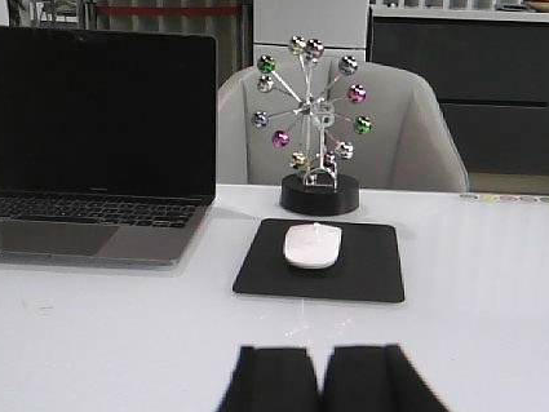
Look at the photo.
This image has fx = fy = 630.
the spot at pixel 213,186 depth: 842 millimeters.
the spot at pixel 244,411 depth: 97 millimeters.
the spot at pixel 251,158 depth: 1086 millimeters.
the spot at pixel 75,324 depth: 544 millimeters.
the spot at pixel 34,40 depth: 827 millimeters.
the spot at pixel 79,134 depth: 846 millimeters.
